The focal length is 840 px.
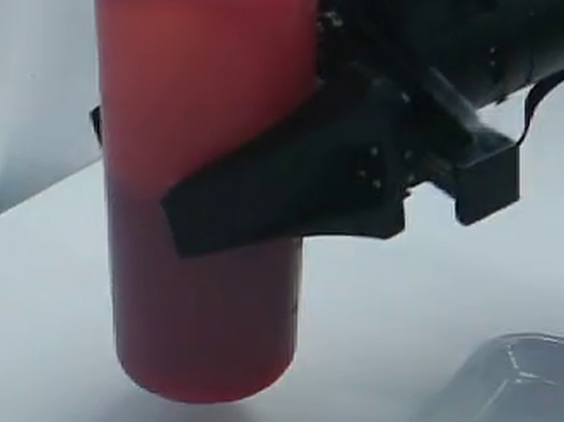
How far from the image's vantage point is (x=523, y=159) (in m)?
0.540

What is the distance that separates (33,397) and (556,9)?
24.5 centimetres

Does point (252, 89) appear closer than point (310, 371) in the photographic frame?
Yes

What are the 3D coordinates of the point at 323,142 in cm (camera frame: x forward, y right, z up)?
(23.5, 1.2, 1.9)

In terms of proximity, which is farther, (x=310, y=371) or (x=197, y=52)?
(x=310, y=371)

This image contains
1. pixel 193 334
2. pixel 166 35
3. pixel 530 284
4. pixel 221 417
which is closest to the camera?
pixel 166 35

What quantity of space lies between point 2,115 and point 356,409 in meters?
0.249

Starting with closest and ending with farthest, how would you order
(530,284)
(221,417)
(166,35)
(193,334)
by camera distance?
(166,35)
(193,334)
(221,417)
(530,284)

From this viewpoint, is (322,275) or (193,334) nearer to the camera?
(193,334)

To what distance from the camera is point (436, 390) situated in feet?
1.151

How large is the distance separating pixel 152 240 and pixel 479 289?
21.5 cm

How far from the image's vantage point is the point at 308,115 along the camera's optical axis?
9.36 inches

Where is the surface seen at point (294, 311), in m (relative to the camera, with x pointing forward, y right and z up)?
(0.289, 0.004, -0.035)

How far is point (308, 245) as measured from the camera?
44.8 centimetres

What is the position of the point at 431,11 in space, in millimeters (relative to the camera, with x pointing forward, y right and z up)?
(258, 45, 60)

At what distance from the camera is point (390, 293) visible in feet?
1.349

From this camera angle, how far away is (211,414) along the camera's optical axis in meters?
0.337

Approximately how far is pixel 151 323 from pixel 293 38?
99 mm

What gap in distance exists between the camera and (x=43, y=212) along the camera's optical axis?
1.557 ft

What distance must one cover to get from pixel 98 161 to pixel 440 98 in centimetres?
32.5

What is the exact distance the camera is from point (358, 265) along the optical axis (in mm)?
431

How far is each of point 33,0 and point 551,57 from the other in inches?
11.00

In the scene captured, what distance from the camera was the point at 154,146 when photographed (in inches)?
9.30
